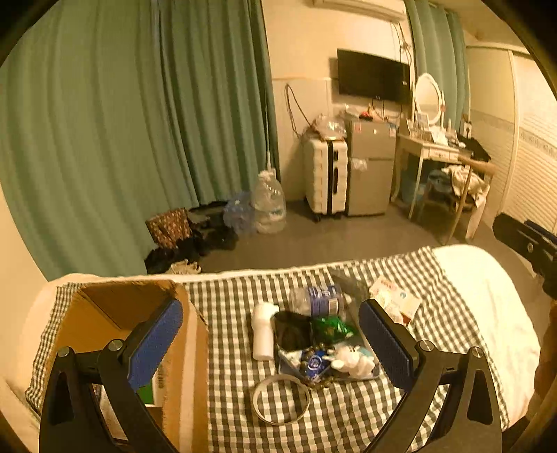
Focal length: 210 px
[INFO] the open cardboard box @ x=115, y=313/the surface at x=224, y=199 farther from lens: the surface at x=224, y=199
[INFO] the blue label @ x=320, y=300 z distance from camera: 328 millimetres
[INFO] depth reading for the green packet @ x=329, y=328: 288 millimetres
